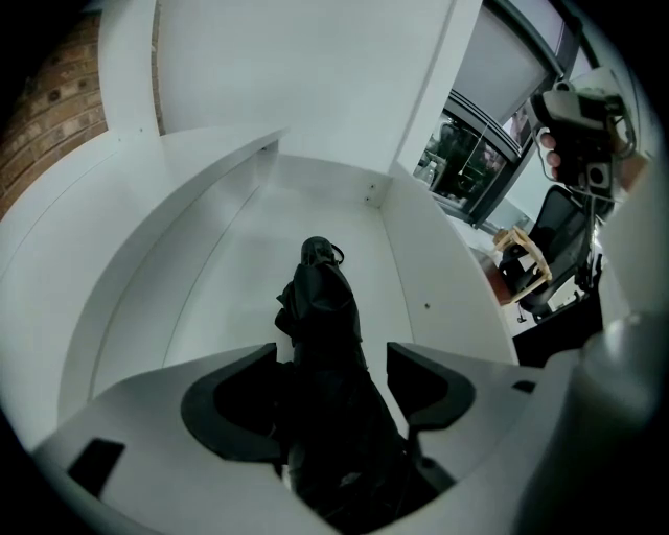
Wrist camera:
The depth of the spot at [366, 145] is 21.0 in.
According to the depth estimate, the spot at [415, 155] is 21.0 in from the camera.
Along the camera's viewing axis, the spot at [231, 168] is 4.8 in out.
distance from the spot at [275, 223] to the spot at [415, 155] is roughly 25.7 in
